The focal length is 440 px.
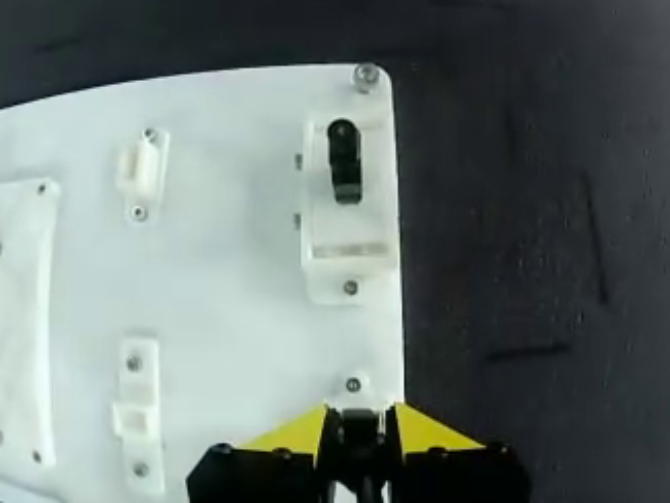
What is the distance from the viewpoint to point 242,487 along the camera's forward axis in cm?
7.4

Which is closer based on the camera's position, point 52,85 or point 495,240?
point 495,240

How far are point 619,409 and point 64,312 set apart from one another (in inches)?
8.87

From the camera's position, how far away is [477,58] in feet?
0.56

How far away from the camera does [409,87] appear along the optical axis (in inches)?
6.64

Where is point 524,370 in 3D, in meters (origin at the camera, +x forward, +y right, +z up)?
(0.146, 0.069, -0.044)

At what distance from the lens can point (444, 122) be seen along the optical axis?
6.50 inches

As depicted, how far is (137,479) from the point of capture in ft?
0.44

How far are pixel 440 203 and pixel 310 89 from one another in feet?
0.22

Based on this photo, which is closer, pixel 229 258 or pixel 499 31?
pixel 229 258

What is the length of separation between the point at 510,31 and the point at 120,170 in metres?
0.18

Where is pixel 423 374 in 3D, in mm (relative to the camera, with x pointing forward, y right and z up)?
(148, 31, -43)

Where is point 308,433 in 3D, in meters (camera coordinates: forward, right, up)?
(0.091, -0.007, -0.040)

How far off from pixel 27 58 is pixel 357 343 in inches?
9.17

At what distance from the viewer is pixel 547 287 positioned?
152mm

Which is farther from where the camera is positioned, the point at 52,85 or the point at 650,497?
the point at 52,85

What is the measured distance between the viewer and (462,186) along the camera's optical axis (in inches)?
6.30

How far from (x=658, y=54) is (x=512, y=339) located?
0.589ft

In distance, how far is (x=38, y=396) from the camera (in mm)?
138

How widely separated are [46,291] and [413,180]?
153 mm

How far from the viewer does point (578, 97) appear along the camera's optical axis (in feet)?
0.55
